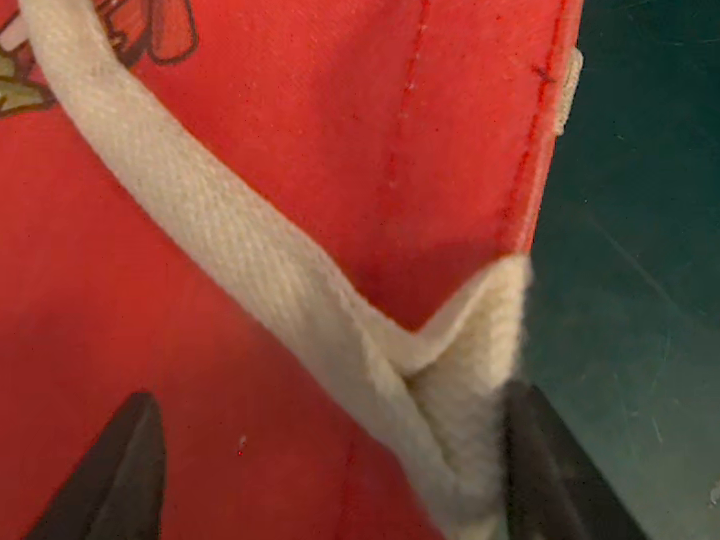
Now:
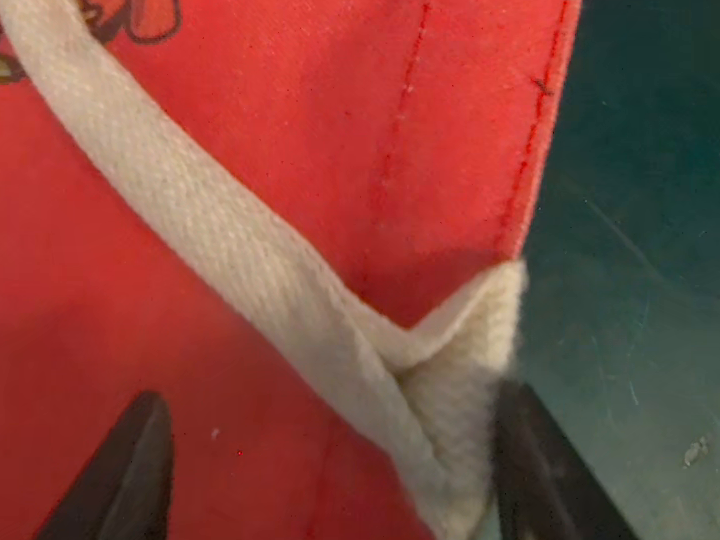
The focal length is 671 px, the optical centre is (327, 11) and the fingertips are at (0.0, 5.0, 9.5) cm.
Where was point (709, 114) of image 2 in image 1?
out of view
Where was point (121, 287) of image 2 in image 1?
[146, 300]
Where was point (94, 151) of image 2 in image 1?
[119, 169]
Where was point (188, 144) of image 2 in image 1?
[207, 158]
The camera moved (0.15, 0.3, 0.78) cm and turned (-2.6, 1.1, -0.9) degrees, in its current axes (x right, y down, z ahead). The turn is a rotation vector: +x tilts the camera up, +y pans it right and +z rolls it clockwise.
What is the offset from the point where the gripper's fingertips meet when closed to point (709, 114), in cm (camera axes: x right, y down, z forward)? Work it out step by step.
Match in image 1: out of view, so can't triangulate
Depth by eye ≈ 28.5 cm
Right of the camera ≈ 16.2 cm
Down from the camera ≈ 4.0 cm
From the fingertips = (right, down, depth) − fingertips = (16.2, 4.0, 28.5) − (0.0, 5.0, 9.5) = (16.2, -1.0, 19.0) cm
Between the fingers? no
